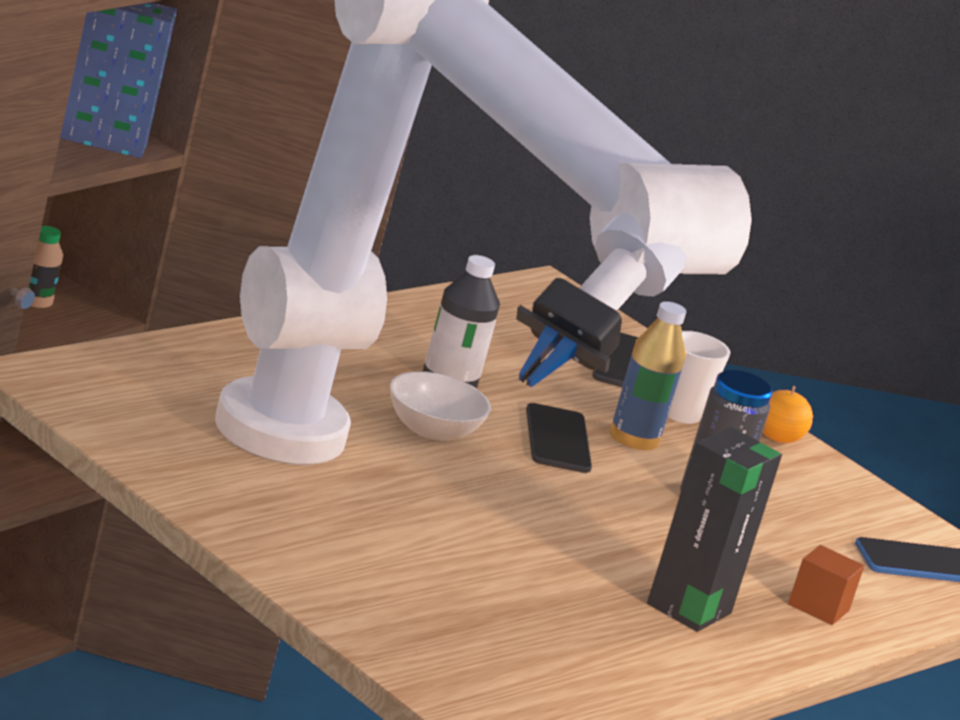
Seen from the camera, the cup at (x=697, y=375) lies at a depth of 3.93m.
From the viewpoint of this photo, point (x=516, y=117) is 3.37m away.
Of the pair point (x=817, y=352) and the bowl at (x=438, y=405), the one farther out is point (x=817, y=352).
